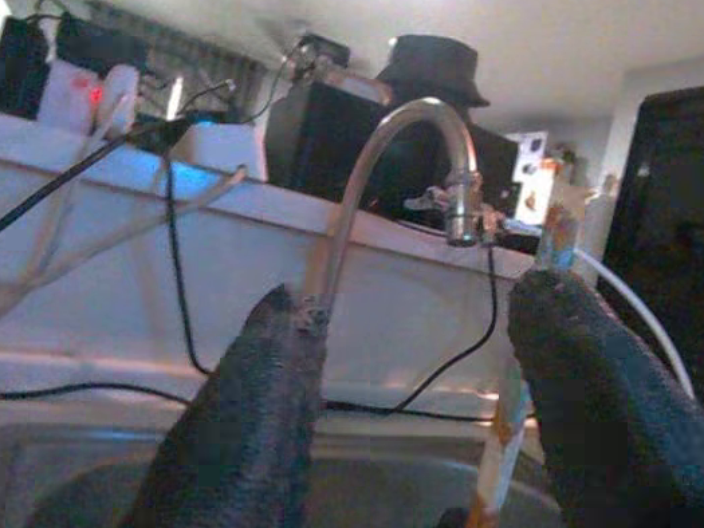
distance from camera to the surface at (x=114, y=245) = 49.7 centimetres
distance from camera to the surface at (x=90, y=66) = 49.1 centimetres
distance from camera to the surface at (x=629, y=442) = 6.1 centimetres
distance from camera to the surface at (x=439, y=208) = 40.0 centimetres
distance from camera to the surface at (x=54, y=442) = 42.3 centimetres
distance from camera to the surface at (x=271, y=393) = 6.9 centimetres
